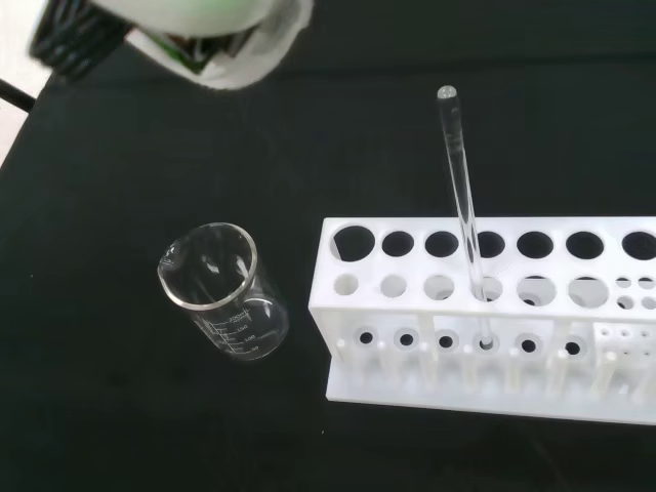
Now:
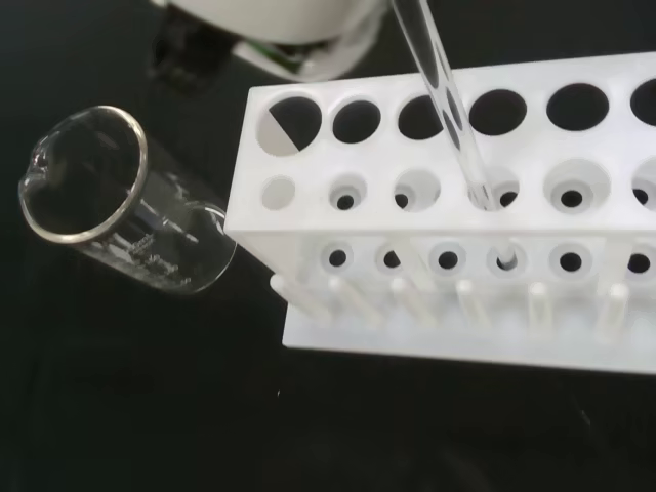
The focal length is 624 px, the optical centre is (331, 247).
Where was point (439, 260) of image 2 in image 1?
[439, 341]
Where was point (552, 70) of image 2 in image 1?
[519, 223]
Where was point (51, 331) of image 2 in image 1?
[138, 385]
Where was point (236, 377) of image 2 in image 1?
[289, 421]
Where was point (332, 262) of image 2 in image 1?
[362, 341]
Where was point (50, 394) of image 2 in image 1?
[138, 433]
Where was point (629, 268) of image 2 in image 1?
[566, 349]
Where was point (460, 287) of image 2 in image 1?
[464, 350]
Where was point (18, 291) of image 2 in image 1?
[110, 355]
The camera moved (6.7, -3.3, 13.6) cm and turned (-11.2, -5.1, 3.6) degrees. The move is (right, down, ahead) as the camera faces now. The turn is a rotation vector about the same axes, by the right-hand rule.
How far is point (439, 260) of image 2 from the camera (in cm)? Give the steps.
In image 1: (439, 341)
Lens distortion: small
With the camera's turn undone = (439, 341) rotated by (11.2, 5.1, -3.6) degrees = (498, 210)
Disparity in x = 498 - 439 = 59 px
Pixels from centre = 498 - 331 = 167 px
Depth = (focal length · move right - pixels from centre · move ahead) / disparity = (624 · 6.7 - 167 · 13.6) / 59 = (4180.8 - 2271.2) / 59 = 1909.6 / 59 = 32.4 cm
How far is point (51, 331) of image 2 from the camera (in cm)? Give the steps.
In image 1: (138, 385)
Lens distortion: small
With the camera's turn undone = (138, 385) rotated by (11.2, 5.1, -3.6) degrees = (206, 269)
Disparity in x = 206 - 51 = 155 px
Pixels from centre = 206 - 331 = -125 px
Depth = (focal length · move right - pixels from centre · move ahead) / disparity = (624 · 6.7 - (-125) · 13.6) / 155 = (4180.8 - (-1700)) / 155 = 5880.8 / 155 = 37.9 cm
